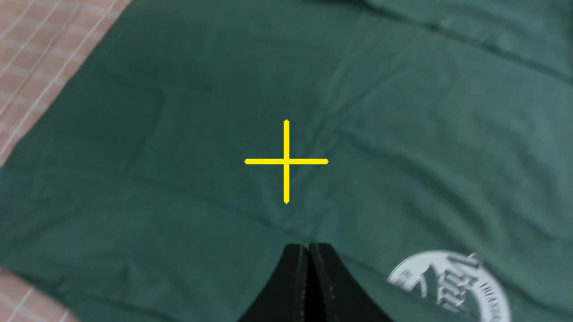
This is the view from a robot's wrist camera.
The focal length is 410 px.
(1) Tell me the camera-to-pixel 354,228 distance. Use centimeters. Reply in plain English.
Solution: 32cm from the camera.
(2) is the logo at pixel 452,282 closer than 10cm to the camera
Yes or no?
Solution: no
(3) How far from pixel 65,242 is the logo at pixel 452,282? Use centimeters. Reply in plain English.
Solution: ~34cm
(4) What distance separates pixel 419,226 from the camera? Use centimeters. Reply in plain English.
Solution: Somewhere near 31cm.
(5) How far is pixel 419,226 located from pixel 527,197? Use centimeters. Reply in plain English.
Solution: I'd say 8cm.
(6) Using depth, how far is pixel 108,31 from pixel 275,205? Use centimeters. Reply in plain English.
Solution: ~33cm
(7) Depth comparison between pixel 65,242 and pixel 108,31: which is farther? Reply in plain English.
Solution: That's pixel 108,31.
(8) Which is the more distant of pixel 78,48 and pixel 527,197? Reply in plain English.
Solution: The farther one is pixel 78,48.
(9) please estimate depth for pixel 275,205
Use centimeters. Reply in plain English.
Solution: 35cm.
